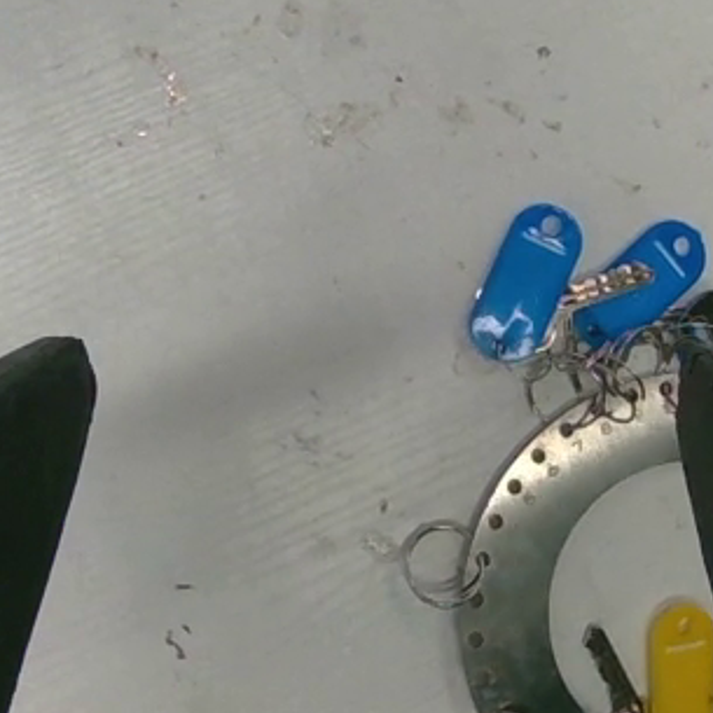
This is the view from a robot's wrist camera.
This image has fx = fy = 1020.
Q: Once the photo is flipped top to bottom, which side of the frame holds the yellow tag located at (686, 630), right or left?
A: right
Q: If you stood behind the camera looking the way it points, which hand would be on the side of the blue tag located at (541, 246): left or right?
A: right
